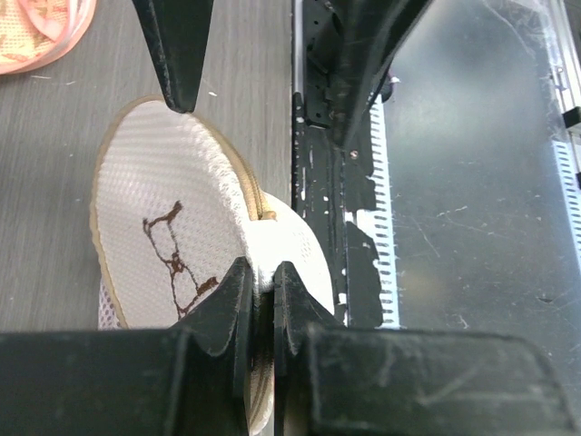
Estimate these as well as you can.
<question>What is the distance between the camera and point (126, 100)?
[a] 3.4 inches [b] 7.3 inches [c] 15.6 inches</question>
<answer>c</answer>
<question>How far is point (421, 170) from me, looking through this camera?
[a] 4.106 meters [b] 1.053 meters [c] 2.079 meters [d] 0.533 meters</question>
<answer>d</answer>
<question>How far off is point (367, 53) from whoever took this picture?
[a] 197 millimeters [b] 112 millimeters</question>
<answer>b</answer>
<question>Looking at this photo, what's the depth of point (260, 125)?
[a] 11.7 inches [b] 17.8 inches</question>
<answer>b</answer>
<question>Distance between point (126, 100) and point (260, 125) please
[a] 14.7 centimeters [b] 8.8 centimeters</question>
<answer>a</answer>
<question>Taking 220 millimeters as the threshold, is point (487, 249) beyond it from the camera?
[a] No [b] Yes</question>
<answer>b</answer>
